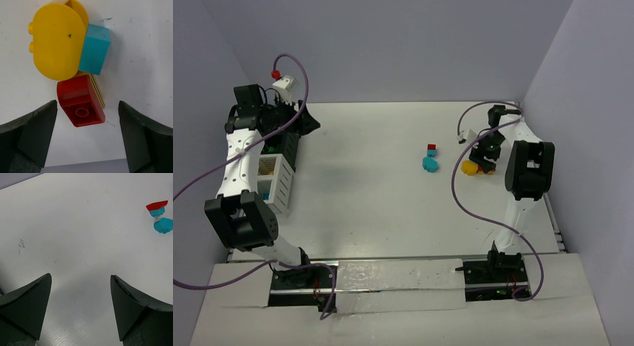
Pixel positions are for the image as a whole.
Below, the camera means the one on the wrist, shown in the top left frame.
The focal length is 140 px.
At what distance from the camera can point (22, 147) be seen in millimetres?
78

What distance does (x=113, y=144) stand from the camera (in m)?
0.25

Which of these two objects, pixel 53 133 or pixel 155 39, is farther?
pixel 53 133

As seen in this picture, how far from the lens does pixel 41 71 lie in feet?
0.40

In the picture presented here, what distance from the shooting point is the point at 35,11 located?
0.12 m

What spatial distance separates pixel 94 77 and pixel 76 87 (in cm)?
3.4

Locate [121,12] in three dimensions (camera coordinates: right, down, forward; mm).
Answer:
(29, -62, 116)

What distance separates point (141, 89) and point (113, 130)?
92 millimetres

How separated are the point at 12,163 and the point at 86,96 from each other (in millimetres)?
75

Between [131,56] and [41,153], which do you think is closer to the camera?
[41,153]

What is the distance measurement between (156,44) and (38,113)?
0.394ft

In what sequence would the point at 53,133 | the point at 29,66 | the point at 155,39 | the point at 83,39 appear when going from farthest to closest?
the point at 53,133, the point at 29,66, the point at 155,39, the point at 83,39

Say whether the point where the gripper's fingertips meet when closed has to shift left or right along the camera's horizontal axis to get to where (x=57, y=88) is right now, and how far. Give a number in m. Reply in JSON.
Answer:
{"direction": "left", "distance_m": 0.028}

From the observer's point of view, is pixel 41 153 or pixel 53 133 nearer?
pixel 41 153

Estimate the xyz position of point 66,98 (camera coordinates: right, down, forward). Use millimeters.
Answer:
(-18, 11, 133)

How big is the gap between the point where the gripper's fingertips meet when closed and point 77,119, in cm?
2.1

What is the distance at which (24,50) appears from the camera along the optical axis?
0.15 metres

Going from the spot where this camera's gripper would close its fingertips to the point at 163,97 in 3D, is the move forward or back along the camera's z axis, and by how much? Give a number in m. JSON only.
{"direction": "forward", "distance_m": 0.022}

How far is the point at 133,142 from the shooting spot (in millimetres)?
90

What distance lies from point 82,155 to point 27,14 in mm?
267

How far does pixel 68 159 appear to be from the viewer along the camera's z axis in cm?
30.9

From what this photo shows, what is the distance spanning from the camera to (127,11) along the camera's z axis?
0.380ft

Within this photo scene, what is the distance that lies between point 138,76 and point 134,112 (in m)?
0.06

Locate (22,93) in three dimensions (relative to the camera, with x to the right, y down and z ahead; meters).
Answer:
(-0.084, 0.009, 0.189)

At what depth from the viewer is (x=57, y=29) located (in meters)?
0.10

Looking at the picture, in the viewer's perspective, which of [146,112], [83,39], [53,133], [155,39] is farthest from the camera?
[53,133]

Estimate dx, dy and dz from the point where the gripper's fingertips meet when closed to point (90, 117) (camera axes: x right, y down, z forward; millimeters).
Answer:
(4, 15, 0)
